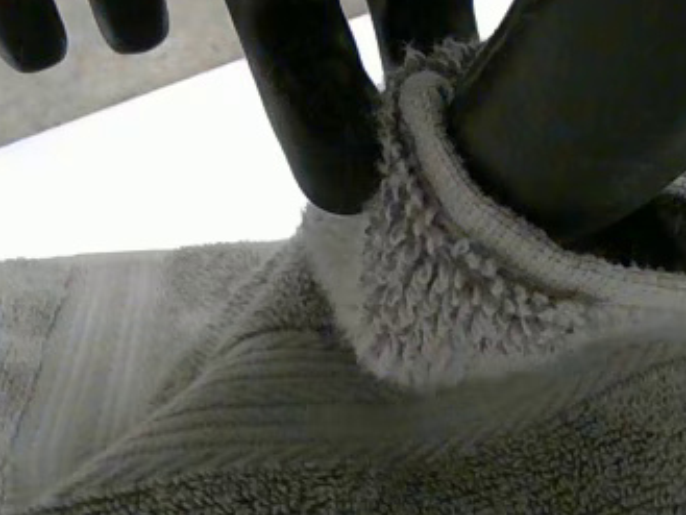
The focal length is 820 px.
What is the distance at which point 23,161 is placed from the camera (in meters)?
0.61

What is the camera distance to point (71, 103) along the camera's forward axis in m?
0.67

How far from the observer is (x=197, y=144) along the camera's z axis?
0.55m

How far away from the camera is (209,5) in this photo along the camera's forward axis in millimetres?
679

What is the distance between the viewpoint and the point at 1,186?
580 millimetres

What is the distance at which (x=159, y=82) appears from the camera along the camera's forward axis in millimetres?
685

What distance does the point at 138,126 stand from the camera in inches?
24.29

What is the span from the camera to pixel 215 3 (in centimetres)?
67.9
